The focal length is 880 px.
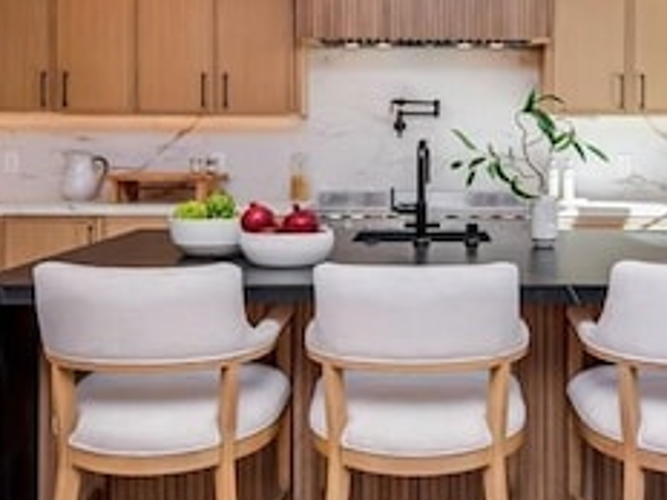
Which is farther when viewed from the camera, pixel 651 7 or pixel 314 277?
pixel 651 7

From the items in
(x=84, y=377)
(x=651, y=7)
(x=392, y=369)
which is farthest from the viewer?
(x=651, y=7)

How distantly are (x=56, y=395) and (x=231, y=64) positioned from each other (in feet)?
9.83

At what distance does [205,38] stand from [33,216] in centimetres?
127

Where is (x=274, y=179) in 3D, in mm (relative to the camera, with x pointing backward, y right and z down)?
(-5125, -322, -423)

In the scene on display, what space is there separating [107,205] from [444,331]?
10.6ft

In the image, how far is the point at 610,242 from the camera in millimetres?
2684

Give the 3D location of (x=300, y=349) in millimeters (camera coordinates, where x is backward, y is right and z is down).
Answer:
(-2525, -81, 265)

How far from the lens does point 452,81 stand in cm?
494

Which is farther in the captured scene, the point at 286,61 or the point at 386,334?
the point at 286,61

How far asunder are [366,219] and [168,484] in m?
2.19

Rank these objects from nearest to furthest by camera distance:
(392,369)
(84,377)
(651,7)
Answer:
(392,369)
(84,377)
(651,7)

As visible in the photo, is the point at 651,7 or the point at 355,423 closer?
the point at 355,423

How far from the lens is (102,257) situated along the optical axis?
2.52 meters

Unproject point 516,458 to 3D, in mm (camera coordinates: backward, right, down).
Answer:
(-2532, 524, 577)

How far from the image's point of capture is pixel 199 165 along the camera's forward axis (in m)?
5.10

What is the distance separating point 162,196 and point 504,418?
336 cm

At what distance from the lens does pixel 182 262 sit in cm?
242

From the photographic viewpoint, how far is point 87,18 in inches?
188

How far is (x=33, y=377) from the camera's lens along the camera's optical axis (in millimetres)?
2574

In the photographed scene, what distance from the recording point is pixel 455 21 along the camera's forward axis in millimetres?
4466

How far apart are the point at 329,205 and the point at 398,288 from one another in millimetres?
3043

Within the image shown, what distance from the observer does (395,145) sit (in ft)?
16.5
